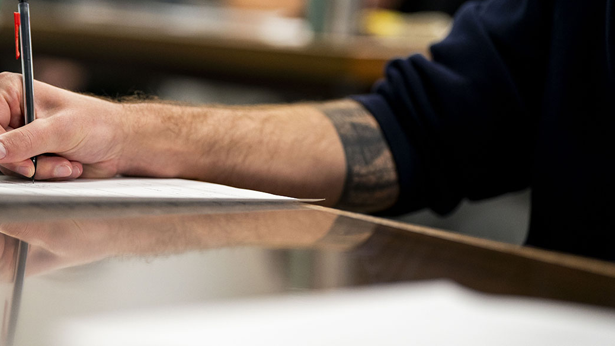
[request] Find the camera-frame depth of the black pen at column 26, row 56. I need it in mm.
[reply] 785
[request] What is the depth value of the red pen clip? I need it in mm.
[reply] 783
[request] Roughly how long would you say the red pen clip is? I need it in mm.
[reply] 34
